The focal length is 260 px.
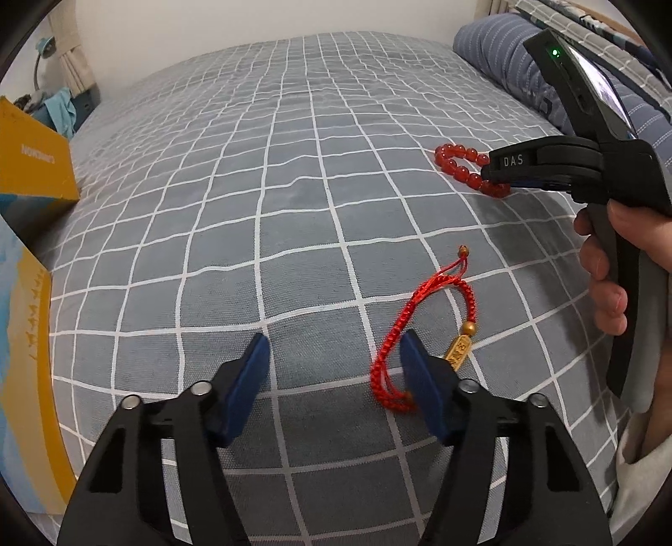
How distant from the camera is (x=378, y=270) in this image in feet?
0.447

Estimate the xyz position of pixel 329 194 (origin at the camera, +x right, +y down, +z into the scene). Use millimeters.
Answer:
(-3, -57, 176)

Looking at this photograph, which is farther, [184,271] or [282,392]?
[184,271]

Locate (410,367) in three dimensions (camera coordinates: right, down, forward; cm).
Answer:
(3.0, 3.6, 9.5)

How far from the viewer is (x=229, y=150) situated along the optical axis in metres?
0.232

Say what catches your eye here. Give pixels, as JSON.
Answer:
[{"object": "bead bracelet", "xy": [451, 164]}, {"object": "red braided cord bracelet", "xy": [421, 311]}]

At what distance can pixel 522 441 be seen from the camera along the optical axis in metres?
0.049

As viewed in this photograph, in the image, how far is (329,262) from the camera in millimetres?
139

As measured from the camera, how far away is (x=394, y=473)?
0.084m

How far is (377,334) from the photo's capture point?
0.116m

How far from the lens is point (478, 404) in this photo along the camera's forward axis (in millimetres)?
62

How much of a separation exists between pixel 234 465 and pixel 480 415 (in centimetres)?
10.2

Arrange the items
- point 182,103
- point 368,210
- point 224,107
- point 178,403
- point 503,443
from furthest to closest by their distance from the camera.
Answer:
1. point 182,103
2. point 224,107
3. point 368,210
4. point 503,443
5. point 178,403

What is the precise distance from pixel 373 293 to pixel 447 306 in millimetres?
40

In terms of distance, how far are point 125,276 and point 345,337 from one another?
0.157 metres

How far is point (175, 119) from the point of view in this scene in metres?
0.347

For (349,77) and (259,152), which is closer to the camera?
(259,152)

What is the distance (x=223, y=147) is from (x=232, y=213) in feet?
0.419
